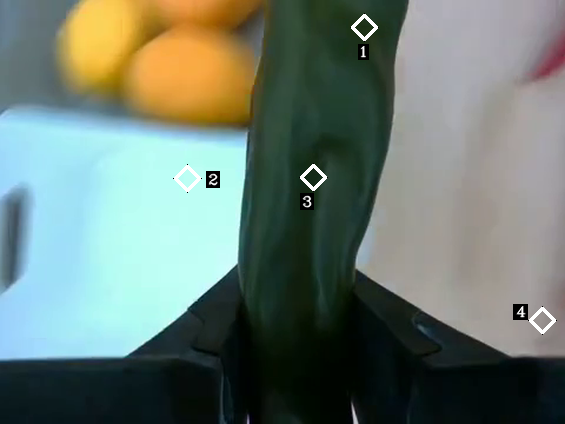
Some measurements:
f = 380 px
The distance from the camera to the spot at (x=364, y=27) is 79 mm.
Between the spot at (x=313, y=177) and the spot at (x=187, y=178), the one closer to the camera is the spot at (x=313, y=177).
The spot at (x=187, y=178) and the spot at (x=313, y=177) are 178 mm apart.
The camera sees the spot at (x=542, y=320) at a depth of 206 mm.
